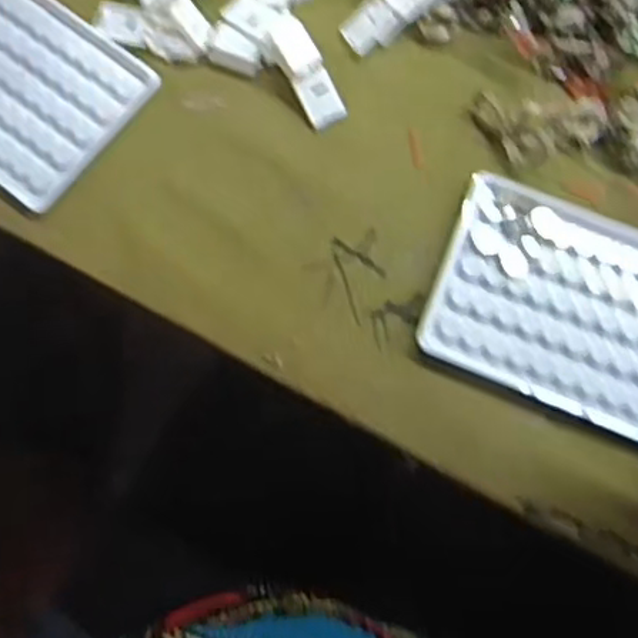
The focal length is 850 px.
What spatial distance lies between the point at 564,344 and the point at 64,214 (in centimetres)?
24.9

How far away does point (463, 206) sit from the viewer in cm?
41.9

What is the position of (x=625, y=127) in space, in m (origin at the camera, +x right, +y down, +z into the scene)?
(0.157, -0.099, 0.424)

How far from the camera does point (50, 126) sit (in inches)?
16.46

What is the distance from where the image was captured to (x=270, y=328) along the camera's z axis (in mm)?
414

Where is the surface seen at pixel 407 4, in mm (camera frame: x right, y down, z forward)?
(47, -165, 422)

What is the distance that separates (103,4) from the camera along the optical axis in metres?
0.426

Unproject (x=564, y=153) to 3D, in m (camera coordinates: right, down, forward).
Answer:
(0.127, -0.088, 0.432)

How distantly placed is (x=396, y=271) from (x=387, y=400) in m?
0.062

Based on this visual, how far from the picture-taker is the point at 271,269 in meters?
0.419

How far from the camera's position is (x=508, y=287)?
41.3cm

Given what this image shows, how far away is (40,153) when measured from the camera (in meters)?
0.415

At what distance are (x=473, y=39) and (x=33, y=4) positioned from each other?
0.238 m

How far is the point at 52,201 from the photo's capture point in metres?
0.411

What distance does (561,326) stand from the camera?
41.3 centimetres

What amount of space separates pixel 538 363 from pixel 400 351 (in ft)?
0.212
